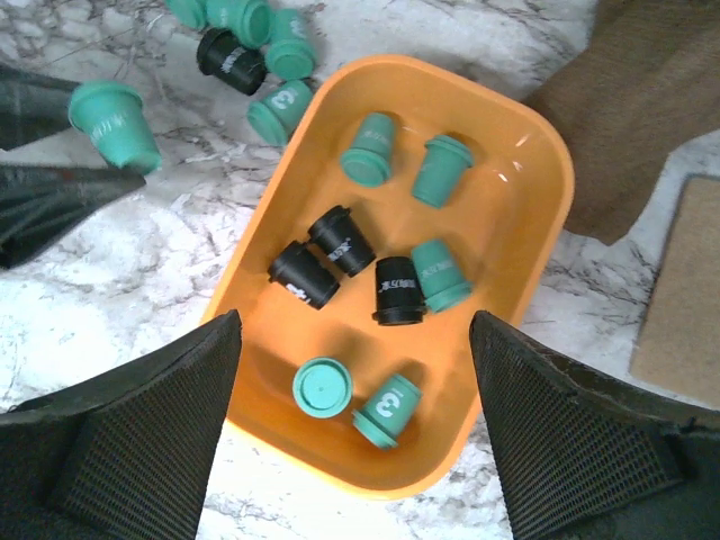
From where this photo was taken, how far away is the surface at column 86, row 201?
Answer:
22cm
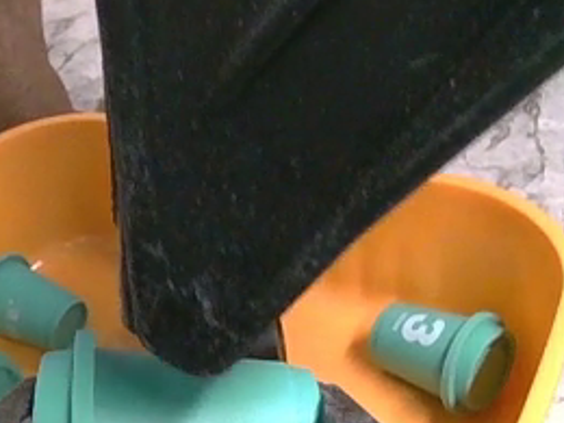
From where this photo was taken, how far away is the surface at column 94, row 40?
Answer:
57cm
